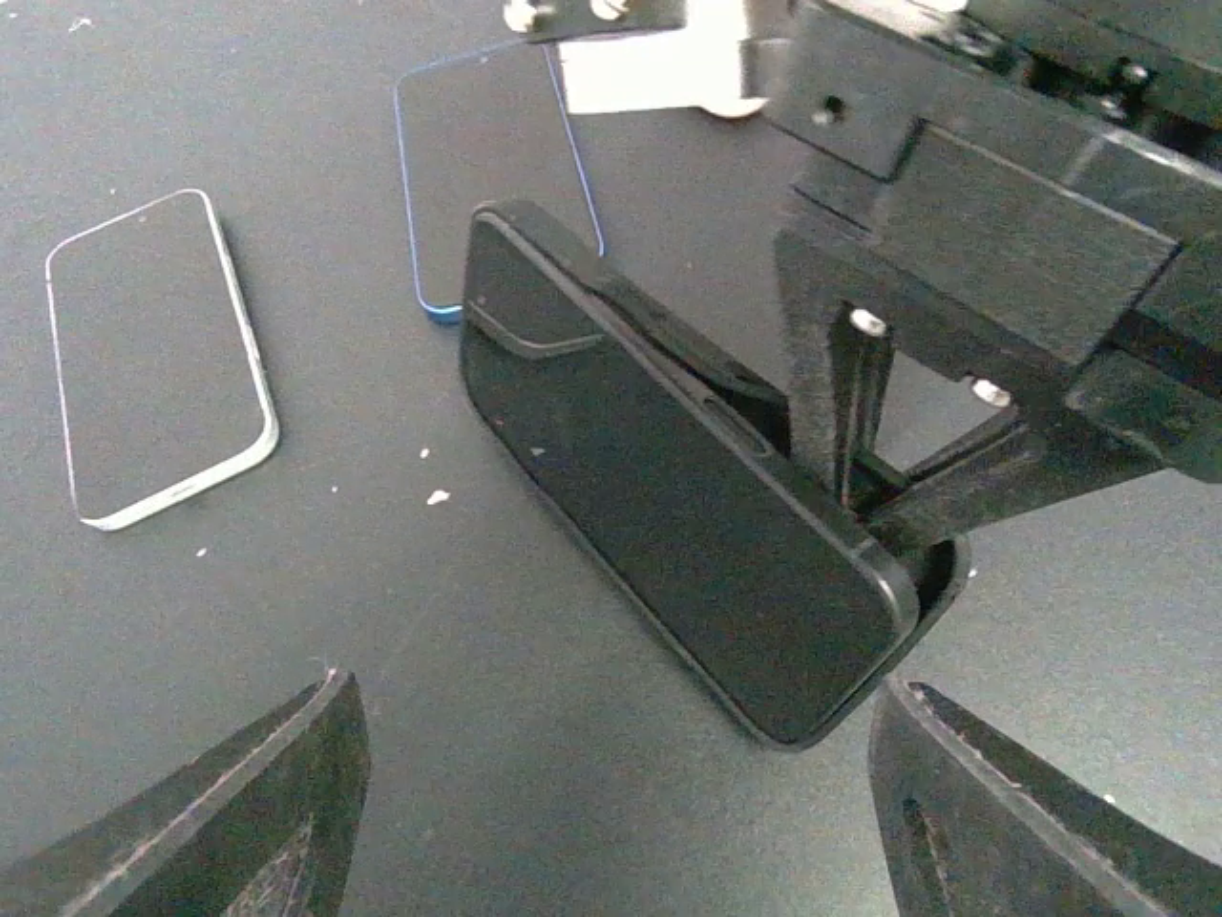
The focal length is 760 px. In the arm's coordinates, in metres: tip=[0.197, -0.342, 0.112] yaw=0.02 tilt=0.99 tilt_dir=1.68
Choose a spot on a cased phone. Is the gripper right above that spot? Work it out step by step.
Cased phone: pixel (659, 488)
Where the gripper would land: (673, 815)
Error right in the picture: about 0.002 m
Error up in the picture: about 0.066 m
Picture right, in the arm's axes = (cos(yaw), sin(yaw)) = (cos(0.02), sin(0.02)) = (1.000, 0.020)
Picture up, in the arm's axes = (-sin(yaw), cos(yaw)) = (-0.020, 1.000)
Move = error right * picture right + error up * picture up = 0.002 * (1.000, 0.020) + 0.066 * (-0.020, 1.000) = (0.001, 0.066) m
Target = tip + move = (0.197, -0.342) + (0.001, 0.066) = (0.198, -0.276) m
Length of the move = sqrt(0.001^2 + 0.066^2) = 0.066 m
Lined up (within 0.02 m)? 0.066 >= 0.02, so no
